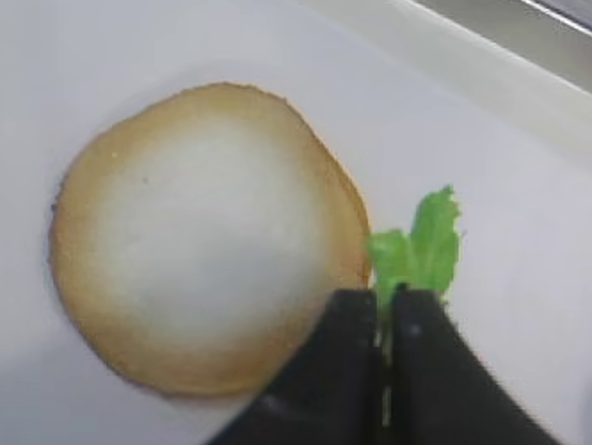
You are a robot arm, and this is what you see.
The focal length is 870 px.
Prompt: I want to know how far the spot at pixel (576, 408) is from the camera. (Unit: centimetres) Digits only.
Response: 27.0

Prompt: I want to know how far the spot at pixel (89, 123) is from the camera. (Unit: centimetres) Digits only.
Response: 29.8

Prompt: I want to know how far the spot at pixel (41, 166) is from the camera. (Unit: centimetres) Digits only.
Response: 29.6

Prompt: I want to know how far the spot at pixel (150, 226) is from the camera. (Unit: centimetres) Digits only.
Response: 27.2

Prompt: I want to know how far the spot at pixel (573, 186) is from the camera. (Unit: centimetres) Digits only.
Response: 28.2

